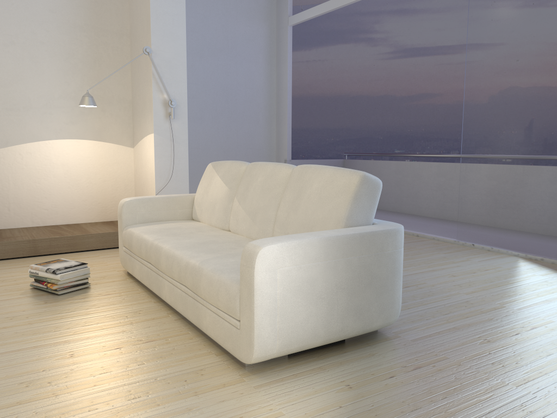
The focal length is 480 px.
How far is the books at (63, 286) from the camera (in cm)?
329.9
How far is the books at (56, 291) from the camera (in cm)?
329.8
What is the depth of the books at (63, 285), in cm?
328.0
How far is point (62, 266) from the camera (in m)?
3.272
